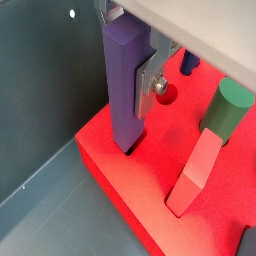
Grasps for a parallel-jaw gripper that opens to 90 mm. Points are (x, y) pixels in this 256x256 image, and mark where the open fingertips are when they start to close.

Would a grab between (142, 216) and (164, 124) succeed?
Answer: No

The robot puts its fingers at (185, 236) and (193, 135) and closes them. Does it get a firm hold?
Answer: Yes

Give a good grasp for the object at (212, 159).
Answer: [[171, 161], [210, 196]]

